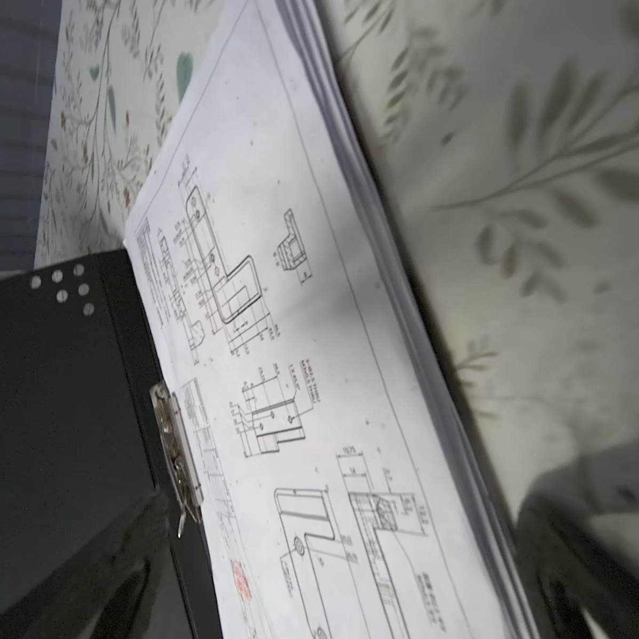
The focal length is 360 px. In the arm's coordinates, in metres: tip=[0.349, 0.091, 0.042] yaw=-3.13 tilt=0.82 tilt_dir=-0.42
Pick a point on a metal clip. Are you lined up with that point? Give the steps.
Metal clip: pixel (165, 402)
Spot straight below the gripper: (401, 470)
Offset right in the image ≈ -0.203 m
Offset up in the image ≈ -0.037 m (as if seen from straight overhead; perspective puts the point's pixel above the landing spot)
Image right, in the arm's axes = (cos(yaw), sin(yaw)) = (cos(-3.13), sin(-3.13)) = (-1.000, -0.012)
Image up, in the arm's axes = (-sin(yaw), cos(yaw)) = (0.012, -1.000)
Move = offset right · image right + offset up · image up = -0.203 · (-1.000, -0.012) + (-0.037) · (0.012, -1.000) = (0.203, 0.039) m
Target = tip + move = (0.349, 0.091) + (0.203, 0.039) = (0.552, 0.130) m
Distance to move = √(0.203² + 0.039²) = 0.207 m
Lined up (within 0.02 m)? 0.207 ≥ 0.02, so no
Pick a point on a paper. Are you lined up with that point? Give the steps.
Paper: pixel (346, 553)
Spot straight below the gripper: (401, 470)
Offset right in the image ≈ -0.024 m
Offset up in the image ≈ -0.043 m
Image right, in the arm's axes = (cos(yaw), sin(yaw)) = (cos(-3.13), sin(-3.13)) = (-1.000, -0.012)
Image up, in the arm's axes = (-sin(yaw), cos(yaw)) = (0.012, -1.000)
Move = offset right · image right + offset up · image up = -0.024 · (-1.000, -0.012) + (-0.043) · (0.012, -1.000) = (0.023, 0.043) m
Target = tip + move = (0.349, 0.091) + (0.023, 0.043) = (0.372, 0.134) m
Distance to move = √(0.023² + 0.043²) = 0.049 m
Lined up (within 0.02 m)? 0.049 ≥ 0.02, so no
